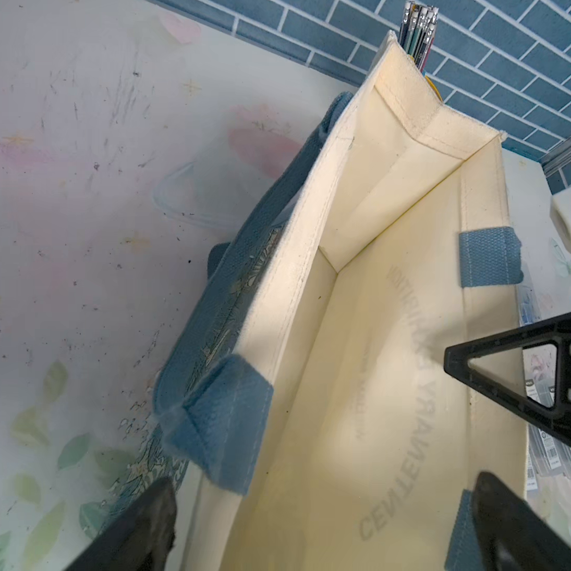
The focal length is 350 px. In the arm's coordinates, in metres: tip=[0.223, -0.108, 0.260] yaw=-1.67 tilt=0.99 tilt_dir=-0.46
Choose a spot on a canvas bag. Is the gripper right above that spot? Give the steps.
Canvas bag: at (357, 278)
Spot straight below the gripper: (185, 461)
Offset right in the picture ≈ 0.129 m
Offset up in the picture ≈ 0.152 m
Picture right, in the arm's axes = (cos(yaw), sin(yaw)) = (cos(-1.67), sin(-1.67)) = (-0.099, -0.995)
Picture up, in the arm's axes = (-sin(yaw), cos(yaw)) = (0.995, -0.099)
Move = offset right × picture right + offset up × picture up = 0.129 × (-0.099, -0.995) + 0.152 × (0.995, -0.099) = (0.138, -0.143) m
Goal = tip + move = (0.223, -0.108) + (0.138, -0.143) = (0.361, -0.251) m
Length of the move = √(0.138² + (-0.143)²) = 0.199 m
Lined up (within 0.02 m)? 0.199 ≥ 0.02, so no
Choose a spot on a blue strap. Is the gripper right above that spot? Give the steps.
Blue strap: at (489, 246)
Spot straight below the gripper: (185, 461)
Offset right in the picture ≈ 0.150 m
Offset up in the picture ≈ 0.126 m
Picture right, in the arm's axes = (cos(yaw), sin(yaw)) = (cos(-1.67), sin(-1.67)) = (-0.099, -0.995)
Picture up, in the arm's axes = (-sin(yaw), cos(yaw)) = (0.995, -0.099)
Move = offset right × picture right + offset up × picture up = 0.150 × (-0.099, -0.995) + 0.126 × (0.995, -0.099) = (0.111, -0.162) m
Goal = tip + move = (0.223, -0.108) + (0.111, -0.162) = (0.334, -0.270) m
Length of the move = √(0.111² + (-0.162)²) = 0.196 m
Lined up (within 0.02 m)? 0.196 ≥ 0.02, so no
